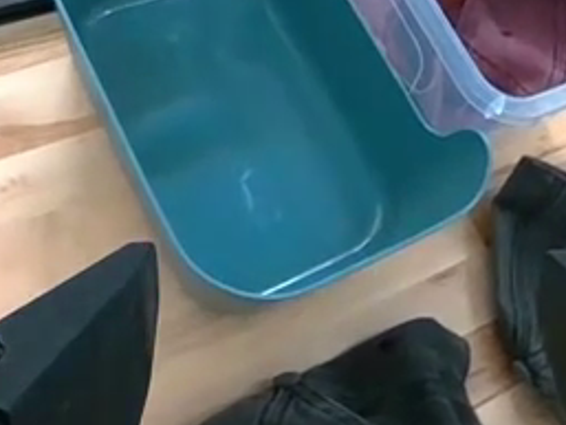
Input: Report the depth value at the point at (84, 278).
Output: Approximately 3.7 inches
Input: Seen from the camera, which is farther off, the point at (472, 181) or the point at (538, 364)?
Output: The point at (538, 364)
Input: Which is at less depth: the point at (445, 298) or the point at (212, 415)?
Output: The point at (212, 415)
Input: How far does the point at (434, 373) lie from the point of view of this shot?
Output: Approximately 16.4 inches
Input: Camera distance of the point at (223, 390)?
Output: Approximately 17.1 inches
